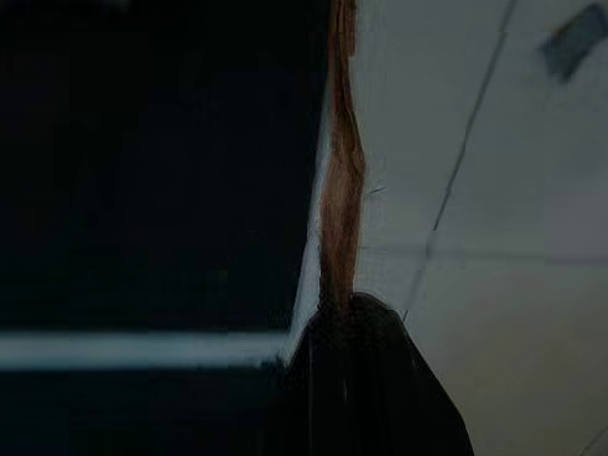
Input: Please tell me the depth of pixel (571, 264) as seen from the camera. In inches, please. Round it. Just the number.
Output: 33
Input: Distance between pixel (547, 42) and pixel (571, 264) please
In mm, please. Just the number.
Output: 380
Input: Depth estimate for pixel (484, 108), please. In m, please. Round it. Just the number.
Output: 0.70
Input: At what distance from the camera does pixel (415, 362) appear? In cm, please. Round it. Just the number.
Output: 8
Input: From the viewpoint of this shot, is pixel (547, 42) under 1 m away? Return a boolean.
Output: true
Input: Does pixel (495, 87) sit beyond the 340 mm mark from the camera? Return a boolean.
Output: true
